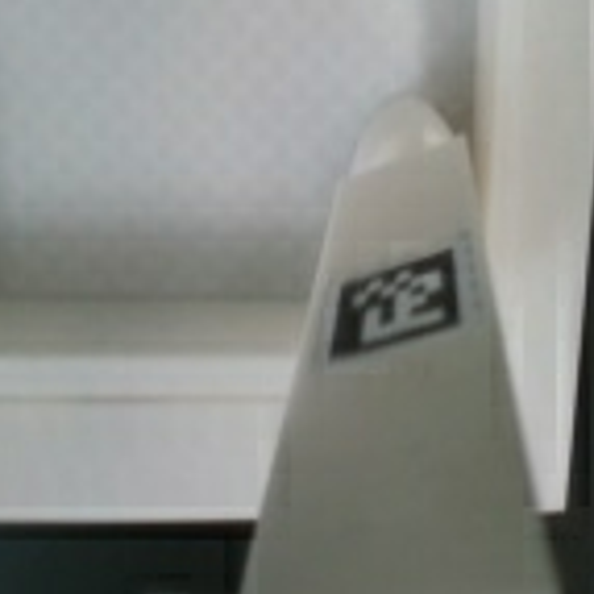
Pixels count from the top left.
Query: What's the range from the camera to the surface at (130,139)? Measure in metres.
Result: I'd estimate 0.195 metres.
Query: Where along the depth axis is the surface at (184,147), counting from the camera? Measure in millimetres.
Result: Depth: 195 millimetres.
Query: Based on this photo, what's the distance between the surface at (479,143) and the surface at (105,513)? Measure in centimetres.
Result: 11.8 centimetres or so.
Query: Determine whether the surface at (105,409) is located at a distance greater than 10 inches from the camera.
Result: No
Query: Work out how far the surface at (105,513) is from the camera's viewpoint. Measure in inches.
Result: It's 7.4 inches away.
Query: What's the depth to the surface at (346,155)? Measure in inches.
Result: It's roughly 7.6 inches from the lens.
